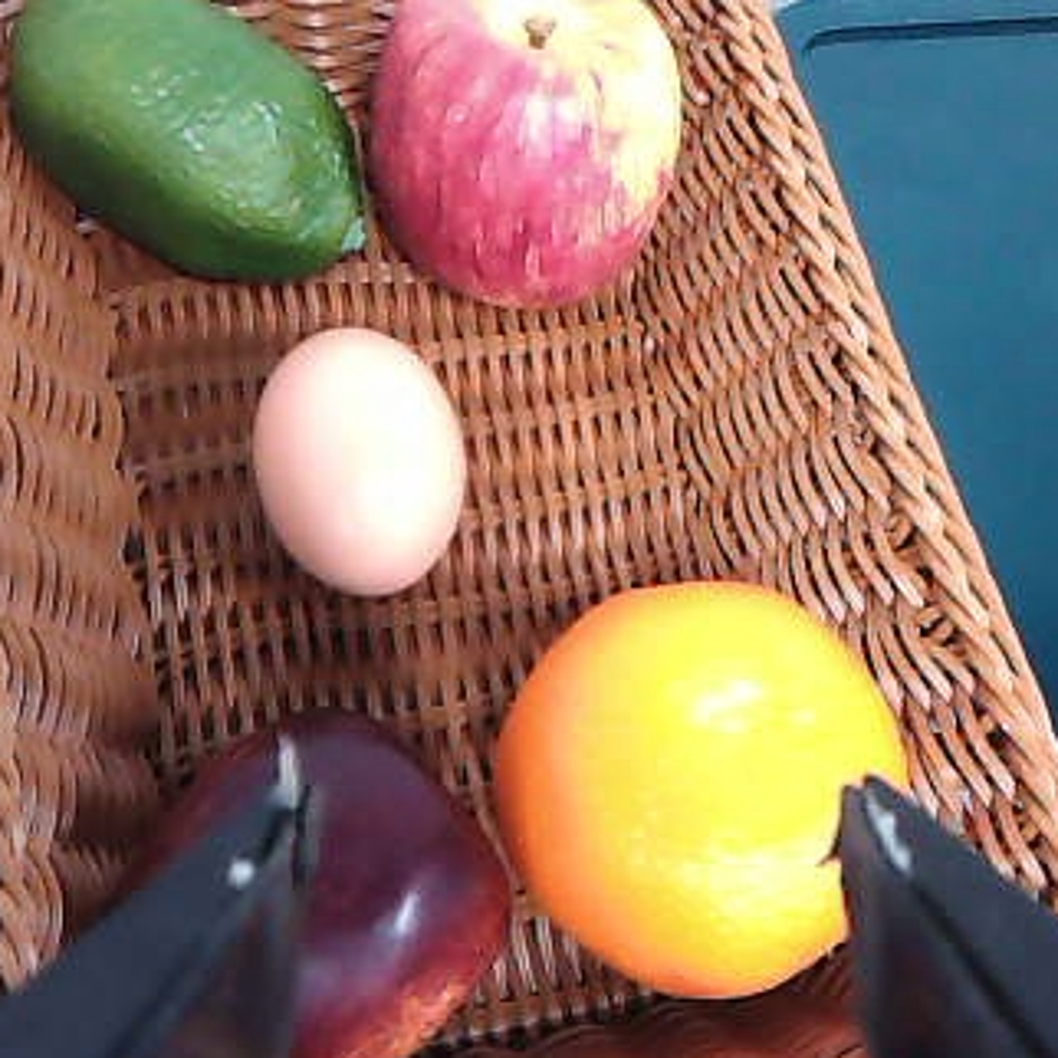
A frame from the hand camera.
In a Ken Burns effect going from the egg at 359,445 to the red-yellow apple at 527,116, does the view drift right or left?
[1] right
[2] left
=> [1]
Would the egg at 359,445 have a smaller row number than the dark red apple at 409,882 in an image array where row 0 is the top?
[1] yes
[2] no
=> [1]
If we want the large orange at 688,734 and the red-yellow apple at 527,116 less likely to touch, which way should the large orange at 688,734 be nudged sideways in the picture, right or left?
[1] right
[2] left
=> [1]
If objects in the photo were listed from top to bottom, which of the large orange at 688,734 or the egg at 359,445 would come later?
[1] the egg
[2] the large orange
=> [2]
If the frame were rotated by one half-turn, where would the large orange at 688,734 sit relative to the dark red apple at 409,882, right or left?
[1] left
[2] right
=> [1]
